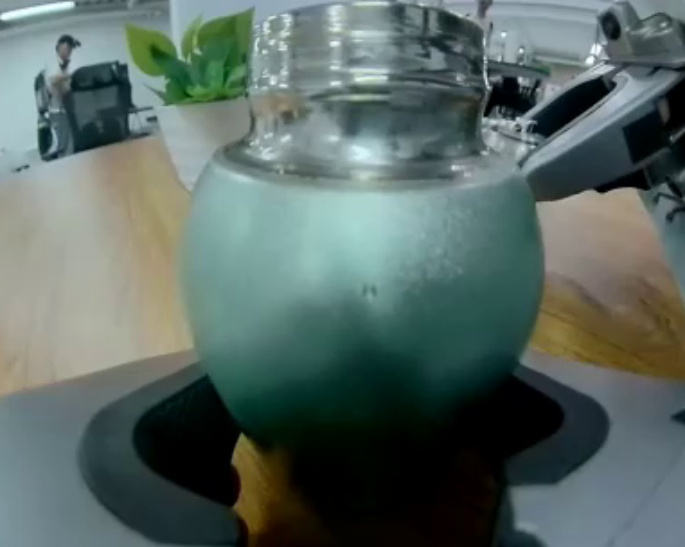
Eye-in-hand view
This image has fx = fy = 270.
Give an estimate of the distance between point (367, 229) and point (238, 101). (in centimetres)
=> 25.0
Give me the depth of point (245, 45). (in centimetres)
=> 22.2
Find the real distance, not the image one, between point (178, 198) and point (245, 45). (in centimetres)
=> 18.6
Taking 4 centimetres as the threshold, is point (367, 229) beyond it from the camera? Reply YES or NO.
=> YES.
For this image, determine the depth of point (484, 256). (in centimetres)
=> 6.1
What's the camera's distance to point (178, 198)? (in centimetres)
=> 26.6
Quick one: depth of point (168, 238)? (in centimetres)
=> 20.6
At what distance from the camera does point (509, 297) appear? (in centimetres)
=> 6.5
